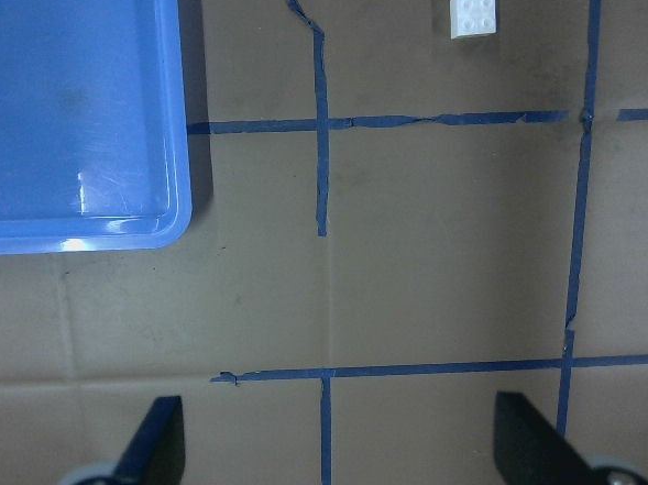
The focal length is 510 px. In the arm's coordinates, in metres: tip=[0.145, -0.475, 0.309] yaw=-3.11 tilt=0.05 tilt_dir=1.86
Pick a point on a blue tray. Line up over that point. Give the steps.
Blue tray: at (67, 154)
Going straight down, the gripper lands at: (308, 236)
Gap right in the picture ≈ -0.214 m
Gap up in the picture ≈ 0.079 m
Picture right, in the arm's axes = (cos(yaw), sin(yaw)) = (cos(-3.11), sin(-3.11)) = (-1.000, -0.032)
Picture up, in the arm's axes = (-sin(yaw), cos(yaw)) = (0.032, -1.000)
Move = gap right * picture right + gap up * picture up = -0.214 * (-1.000, -0.032) + 0.079 * (0.032, -1.000) = (0.217, -0.072) m
Target = tip + move = (0.145, -0.475) + (0.217, -0.072) = (0.362, -0.547) m
Length of the move = sqrt(0.217^2 + (-0.072)^2) = 0.229 m
Lined up to begin with (within 0.02 m)? 0.229 >= 0.02, so no
